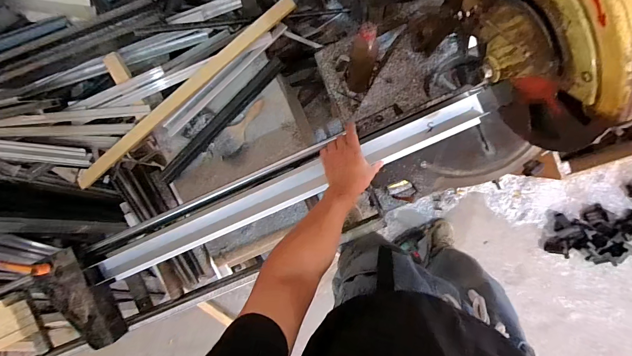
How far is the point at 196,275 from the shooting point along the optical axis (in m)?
1.39

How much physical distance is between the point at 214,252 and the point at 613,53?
2.887 ft

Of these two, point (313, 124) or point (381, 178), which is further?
point (313, 124)

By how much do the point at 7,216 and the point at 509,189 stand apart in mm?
1968

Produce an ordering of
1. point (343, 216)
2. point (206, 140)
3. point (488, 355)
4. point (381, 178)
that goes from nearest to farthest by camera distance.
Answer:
point (488, 355)
point (343, 216)
point (381, 178)
point (206, 140)

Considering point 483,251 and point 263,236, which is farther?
point 483,251

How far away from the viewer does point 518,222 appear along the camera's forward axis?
53.85 inches

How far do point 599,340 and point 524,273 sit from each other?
464 millimetres

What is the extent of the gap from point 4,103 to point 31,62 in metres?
0.14

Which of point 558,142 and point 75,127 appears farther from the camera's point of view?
point 75,127

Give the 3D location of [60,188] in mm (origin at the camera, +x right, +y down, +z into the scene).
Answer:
(-931, 37, 1126)

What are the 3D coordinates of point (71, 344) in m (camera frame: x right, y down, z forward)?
(-0.703, 0.478, 0.891)

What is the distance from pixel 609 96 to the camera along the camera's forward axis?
332 mm

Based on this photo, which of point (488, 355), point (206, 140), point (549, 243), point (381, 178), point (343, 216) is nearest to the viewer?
point (488, 355)

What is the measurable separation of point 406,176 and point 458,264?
346 millimetres

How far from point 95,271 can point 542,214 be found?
1629mm

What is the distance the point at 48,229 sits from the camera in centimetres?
126.7

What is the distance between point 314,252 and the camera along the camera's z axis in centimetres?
46.7

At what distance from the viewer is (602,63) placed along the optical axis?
0.32m

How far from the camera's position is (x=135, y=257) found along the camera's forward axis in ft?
2.51

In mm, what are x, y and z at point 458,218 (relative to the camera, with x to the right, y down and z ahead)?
(638, 180, 1386)

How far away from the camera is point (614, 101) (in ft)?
1.08

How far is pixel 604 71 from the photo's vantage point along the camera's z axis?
32.5 cm
